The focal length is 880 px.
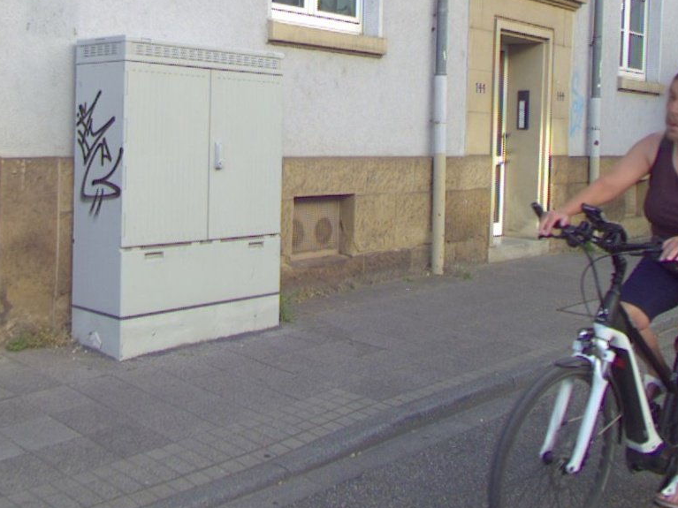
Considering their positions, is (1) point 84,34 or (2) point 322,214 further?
(2) point 322,214

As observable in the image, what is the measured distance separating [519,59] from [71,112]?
6.59 m

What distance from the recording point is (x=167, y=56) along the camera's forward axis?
5.10m

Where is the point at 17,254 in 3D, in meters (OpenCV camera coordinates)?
(-1.90, 0.02, 5.04)

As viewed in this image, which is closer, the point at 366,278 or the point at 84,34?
the point at 84,34

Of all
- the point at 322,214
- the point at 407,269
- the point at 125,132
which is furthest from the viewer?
the point at 407,269

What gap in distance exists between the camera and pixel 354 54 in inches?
293

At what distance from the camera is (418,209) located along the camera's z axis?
8.40 m

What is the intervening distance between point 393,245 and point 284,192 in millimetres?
1602

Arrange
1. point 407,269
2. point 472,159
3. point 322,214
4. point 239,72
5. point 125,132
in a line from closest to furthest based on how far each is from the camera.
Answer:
1. point 125,132
2. point 239,72
3. point 322,214
4. point 407,269
5. point 472,159

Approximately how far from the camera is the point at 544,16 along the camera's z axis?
10.1 m

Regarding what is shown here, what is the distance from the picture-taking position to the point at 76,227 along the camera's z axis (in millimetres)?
5313

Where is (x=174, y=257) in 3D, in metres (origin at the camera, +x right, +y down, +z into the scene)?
(-1.00, 0.03, 5.31)

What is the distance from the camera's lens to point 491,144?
9380 millimetres

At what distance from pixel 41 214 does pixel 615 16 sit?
879 cm

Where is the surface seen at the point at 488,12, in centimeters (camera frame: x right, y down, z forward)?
(152, -238, 912)

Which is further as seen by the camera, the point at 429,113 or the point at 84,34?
the point at 429,113

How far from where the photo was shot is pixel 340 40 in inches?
284

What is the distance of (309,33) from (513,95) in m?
4.37

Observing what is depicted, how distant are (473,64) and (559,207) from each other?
562cm

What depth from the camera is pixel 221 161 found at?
18.1 ft

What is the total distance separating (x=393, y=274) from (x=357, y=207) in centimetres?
80

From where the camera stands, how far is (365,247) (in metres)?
7.81
